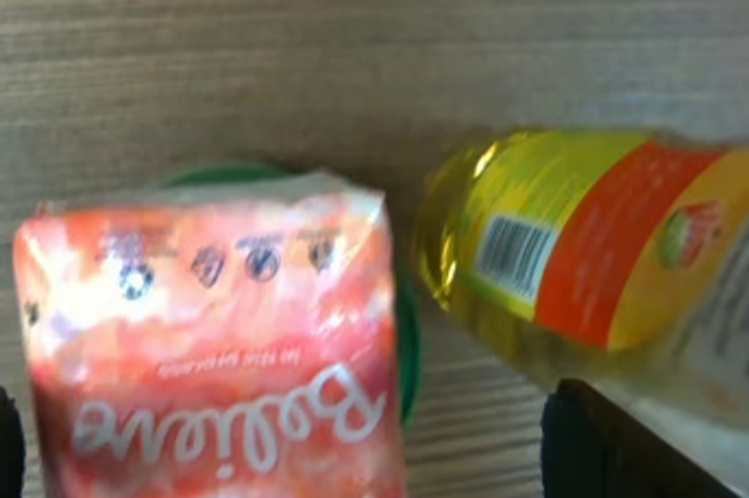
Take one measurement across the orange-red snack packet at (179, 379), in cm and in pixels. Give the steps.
Actual size ≈ 4.9 cm
Endpoints: (34, 388), (395, 367)
Size in the image = √((395 - 34)² + (388 - 367)²) = 362 px
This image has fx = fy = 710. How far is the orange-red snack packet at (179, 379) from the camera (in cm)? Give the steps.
Depth = focal length · actual size / size in the image = 710 · 4.9 / 362 = 9.6 cm
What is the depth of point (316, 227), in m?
0.094
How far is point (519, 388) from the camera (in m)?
0.228
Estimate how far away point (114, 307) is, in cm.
9.2
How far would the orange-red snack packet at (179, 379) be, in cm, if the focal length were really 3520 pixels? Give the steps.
Depth = focal length · actual size / size in the image = 3520 · 4.9 / 362 = 47.6 cm
